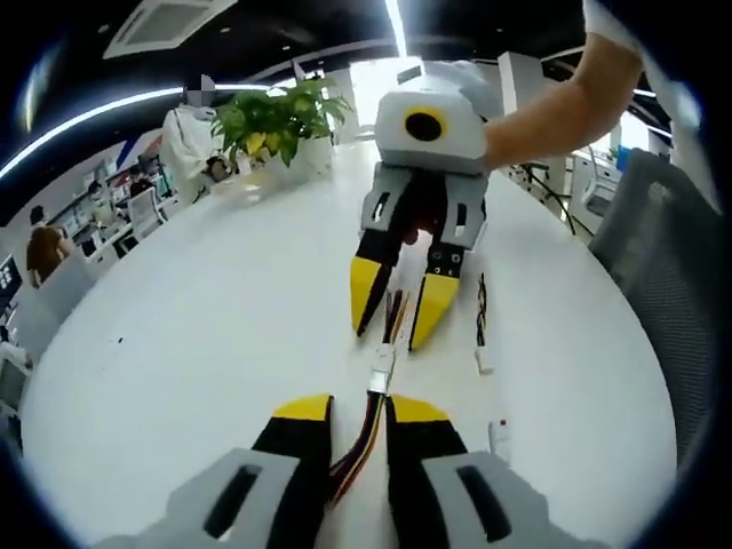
Estimate the distance from the camera to the white table at (206, 343). -> 17.7 cm
i need the depth for the white plug at (482, 358) -> 13.2 cm
From where this photo was taken, how far away is the point at (434, 120)? -> 11.6 cm
So which is further, the point at (366, 319) or the point at (325, 80)? -> the point at (325, 80)
What's the distance from my viewpoint to the point at (356, 125)? -> 429.2 cm
I wonder if the point at (310, 244) is further away from the camera than the point at (289, 292). -> yes
Depth of the point at (531, 189) from the viewer? -> 262.4 cm
